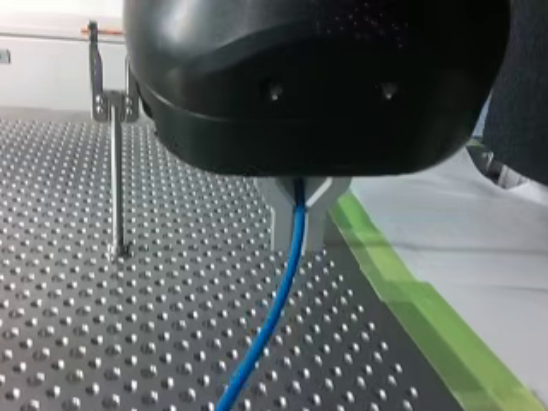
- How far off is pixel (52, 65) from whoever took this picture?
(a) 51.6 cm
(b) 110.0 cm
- b
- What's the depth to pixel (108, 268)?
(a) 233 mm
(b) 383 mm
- b
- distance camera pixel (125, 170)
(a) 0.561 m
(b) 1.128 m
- a
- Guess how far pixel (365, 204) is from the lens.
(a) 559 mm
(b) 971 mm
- a
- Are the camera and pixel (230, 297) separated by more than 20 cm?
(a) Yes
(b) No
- a
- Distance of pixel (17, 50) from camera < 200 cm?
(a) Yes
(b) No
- a
